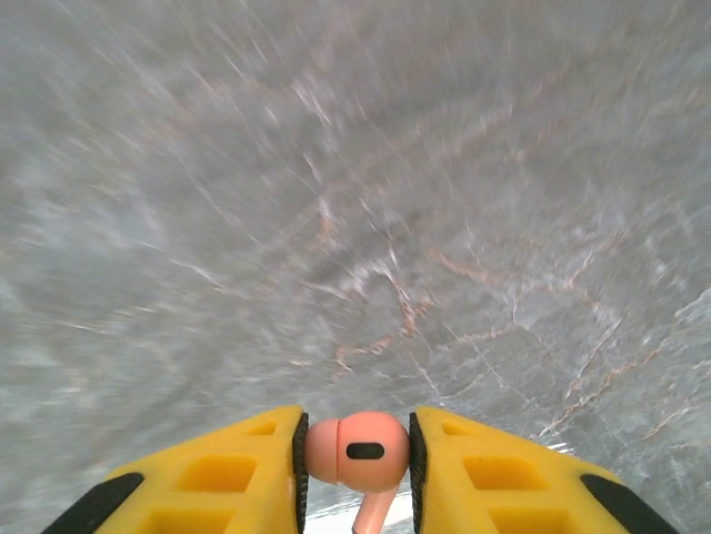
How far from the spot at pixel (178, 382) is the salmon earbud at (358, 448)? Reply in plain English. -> ~11.7 centimeters
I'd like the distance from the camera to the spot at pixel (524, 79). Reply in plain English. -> The camera is 16.0 centimeters from the spot at pixel (524, 79).
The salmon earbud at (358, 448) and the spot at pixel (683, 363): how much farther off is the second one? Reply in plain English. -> The gap is 8.1 centimeters.
